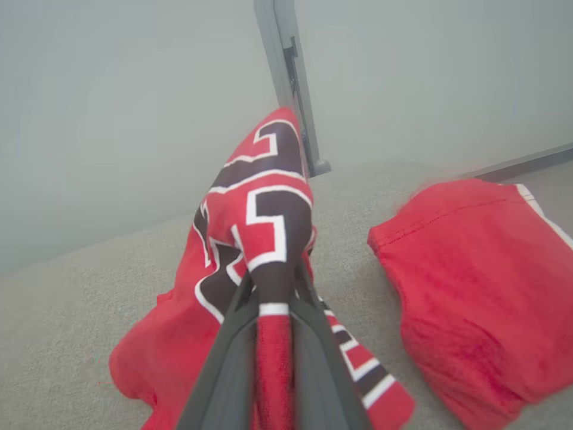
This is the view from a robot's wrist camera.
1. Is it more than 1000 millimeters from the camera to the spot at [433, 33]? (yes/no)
no
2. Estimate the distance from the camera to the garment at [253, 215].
I'd estimate 85 millimeters.
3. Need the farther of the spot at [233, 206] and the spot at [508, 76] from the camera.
I'd go with the spot at [508, 76].
